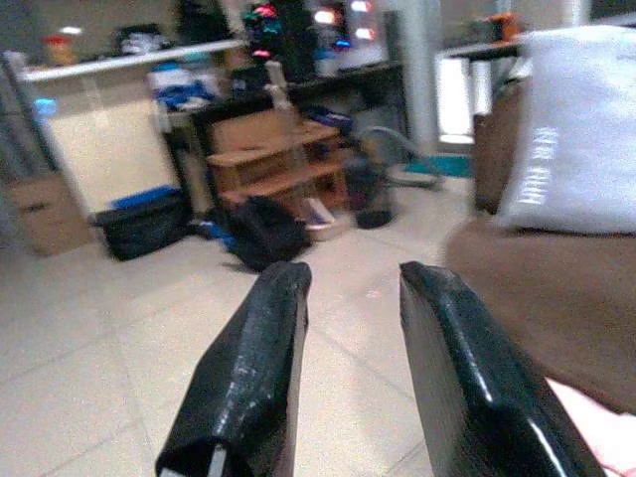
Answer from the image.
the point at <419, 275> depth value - 8.9 cm.
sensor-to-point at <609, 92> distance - 67.3 cm.
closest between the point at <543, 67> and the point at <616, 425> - The point at <616, 425>.
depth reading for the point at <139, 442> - 101.3 cm.
